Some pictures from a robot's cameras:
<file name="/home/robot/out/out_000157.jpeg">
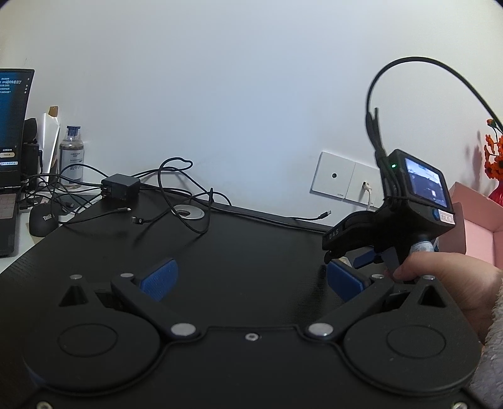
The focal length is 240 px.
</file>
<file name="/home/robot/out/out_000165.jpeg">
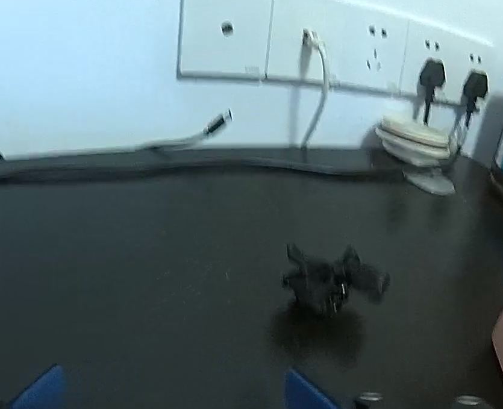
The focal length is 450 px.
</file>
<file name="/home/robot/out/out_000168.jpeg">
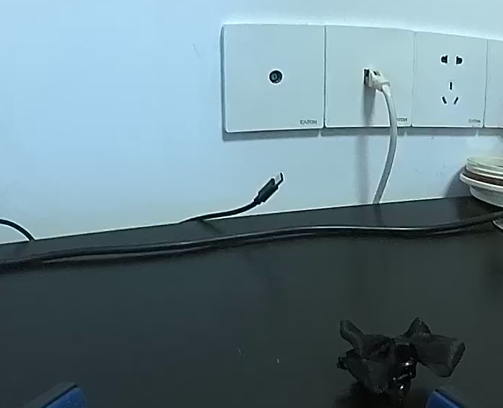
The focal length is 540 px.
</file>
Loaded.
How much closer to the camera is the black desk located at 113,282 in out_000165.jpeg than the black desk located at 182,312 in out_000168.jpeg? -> 2.7 in
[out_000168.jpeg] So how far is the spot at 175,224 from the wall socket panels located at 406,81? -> ~9.4 in
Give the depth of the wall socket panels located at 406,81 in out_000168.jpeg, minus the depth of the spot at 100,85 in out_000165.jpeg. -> 3.1 in
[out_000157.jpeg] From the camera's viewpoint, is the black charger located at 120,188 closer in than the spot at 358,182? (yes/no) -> yes
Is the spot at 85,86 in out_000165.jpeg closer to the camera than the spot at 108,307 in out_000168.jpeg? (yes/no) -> no
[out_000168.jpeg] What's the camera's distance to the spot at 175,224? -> ~16.8 in
